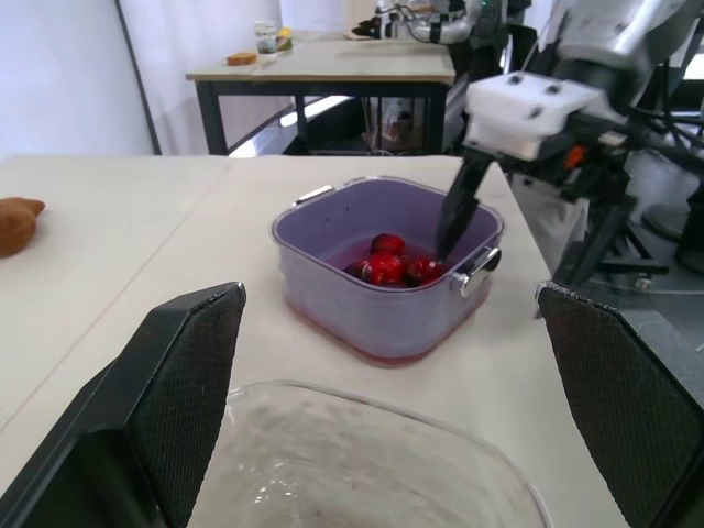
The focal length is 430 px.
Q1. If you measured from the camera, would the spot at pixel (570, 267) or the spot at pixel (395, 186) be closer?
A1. spot at pixel (570, 267)

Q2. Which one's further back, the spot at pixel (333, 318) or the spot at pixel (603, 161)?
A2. spot at pixel (333, 318)

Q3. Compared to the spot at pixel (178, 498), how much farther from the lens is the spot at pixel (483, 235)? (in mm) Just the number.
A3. 286

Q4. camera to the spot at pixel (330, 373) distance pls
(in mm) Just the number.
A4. 300

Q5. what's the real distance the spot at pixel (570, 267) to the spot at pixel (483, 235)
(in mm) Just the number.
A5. 84

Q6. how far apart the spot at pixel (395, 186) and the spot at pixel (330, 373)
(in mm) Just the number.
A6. 185

